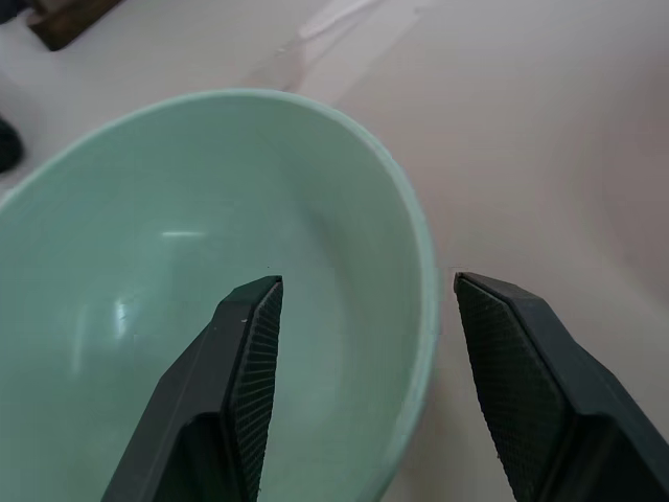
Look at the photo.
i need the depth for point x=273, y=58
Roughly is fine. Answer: I'd estimate 0.24 metres.
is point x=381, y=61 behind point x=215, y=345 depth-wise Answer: Yes.
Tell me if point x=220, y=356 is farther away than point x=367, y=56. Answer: No.
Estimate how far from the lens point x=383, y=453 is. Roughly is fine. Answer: The depth is 0.07 metres.
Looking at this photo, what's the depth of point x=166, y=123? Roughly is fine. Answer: Roughly 0.14 metres.
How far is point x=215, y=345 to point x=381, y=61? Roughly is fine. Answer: About 0.18 metres.
